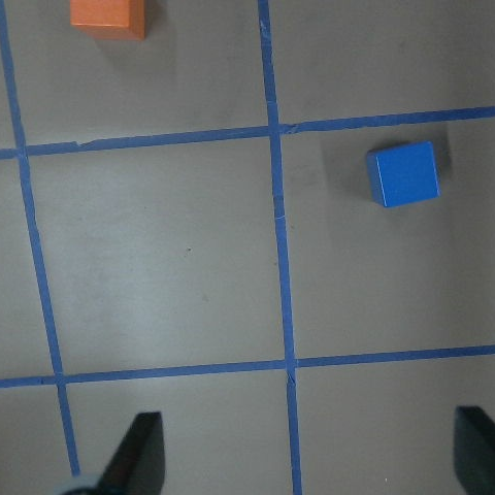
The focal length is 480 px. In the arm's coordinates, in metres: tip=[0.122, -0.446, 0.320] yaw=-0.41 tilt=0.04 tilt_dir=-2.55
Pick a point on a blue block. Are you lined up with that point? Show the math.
Blue block: at (402, 172)
Spot straight below the gripper: (290, 262)
Offset right in the image ≈ 0.097 m
Offset up in the image ≈ 0.087 m
Image right, in the arm's axes = (cos(yaw), sin(yaw)) = (cos(-0.41), sin(-0.41)) = (0.917, -0.399)
Image up, in the arm's axes = (-sin(yaw), cos(yaw)) = (0.399, 0.917)
Move = offset right · image right + offset up · image up = 0.097 · (0.917, -0.399) + 0.087 · (0.399, 0.917) = (0.124, 0.041) m
New position = tip + move = (0.122, -0.446) + (0.124, 0.041) = (0.246, -0.405) m
Length of the move = √(0.124² + 0.041²) = 0.131 m
Lined up (within 0.02 m)? 0.131 ≥ 0.02, so no
